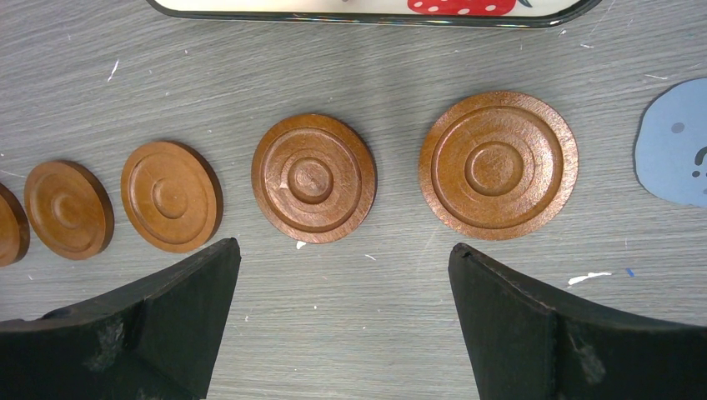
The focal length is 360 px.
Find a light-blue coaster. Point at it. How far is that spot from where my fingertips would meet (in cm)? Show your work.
Where the fingertips would meet: at (341, 248), depth ≈ 14.9 cm
Light-blue coaster: at (671, 143), depth ≈ 23.7 cm
Ahead = object depth - fingertip depth = 23.7 - 14.9 = 8.8 cm
Right of the fingertips ≈ 21.8 cm
Down from the fingertips ≈ -5.8 cm
Distance = sqrt(ahead^2 + right^2 + down^2) = sqrt(8.8^2 + 21.8^2 + (-5.8)^2) = 24.2 cm
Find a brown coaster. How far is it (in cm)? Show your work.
Pixel: (499, 158)
Opposite edges: (419, 165), (578, 165)
Span in the image = 578 - 419 = 159 px
Actual span ≈ 10.9 cm
Distance from the camera = focal length * actual span / span in the image = 360 * 10.9 / 159 = 24.7 cm
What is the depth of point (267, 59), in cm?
29.7
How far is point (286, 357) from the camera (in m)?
0.365
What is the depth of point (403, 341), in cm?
32.7
